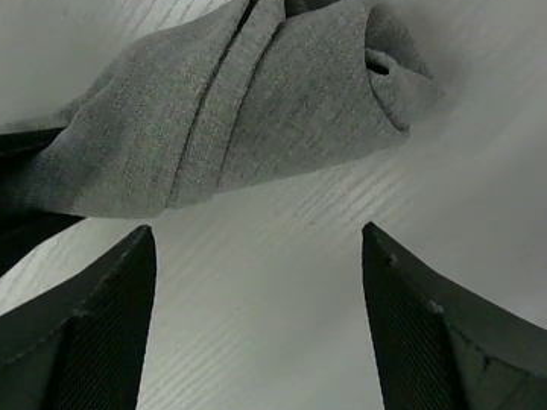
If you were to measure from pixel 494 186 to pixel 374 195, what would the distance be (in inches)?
1.50

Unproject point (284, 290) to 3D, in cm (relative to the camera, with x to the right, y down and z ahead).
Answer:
(0.4, 3.2, 22.8)

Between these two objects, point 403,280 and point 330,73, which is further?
point 330,73

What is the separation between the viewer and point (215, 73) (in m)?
0.154

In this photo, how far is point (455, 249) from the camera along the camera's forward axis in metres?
0.199

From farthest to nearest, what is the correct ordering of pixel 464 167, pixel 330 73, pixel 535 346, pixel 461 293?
pixel 464 167
pixel 330 73
pixel 461 293
pixel 535 346

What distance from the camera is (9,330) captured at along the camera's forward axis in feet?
0.276

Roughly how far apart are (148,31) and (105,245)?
0.093 m

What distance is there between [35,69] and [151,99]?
90 mm

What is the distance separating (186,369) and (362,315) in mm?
86

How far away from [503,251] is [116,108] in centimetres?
13.1

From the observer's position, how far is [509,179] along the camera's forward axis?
0.603ft

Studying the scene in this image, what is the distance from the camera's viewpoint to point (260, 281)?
23.1cm

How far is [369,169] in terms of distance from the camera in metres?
0.198

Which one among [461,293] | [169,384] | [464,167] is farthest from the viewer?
[169,384]

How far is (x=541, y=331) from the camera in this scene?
80 millimetres

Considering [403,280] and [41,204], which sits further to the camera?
[41,204]

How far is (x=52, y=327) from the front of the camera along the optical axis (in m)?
0.084

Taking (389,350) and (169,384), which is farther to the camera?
(169,384)

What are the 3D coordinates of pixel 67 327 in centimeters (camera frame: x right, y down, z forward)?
(-2.9, 1.7, 8.5)

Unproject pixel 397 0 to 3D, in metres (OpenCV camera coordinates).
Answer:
(0.038, -0.062, 0.175)

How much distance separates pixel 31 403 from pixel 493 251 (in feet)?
0.523

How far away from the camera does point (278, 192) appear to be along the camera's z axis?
213mm
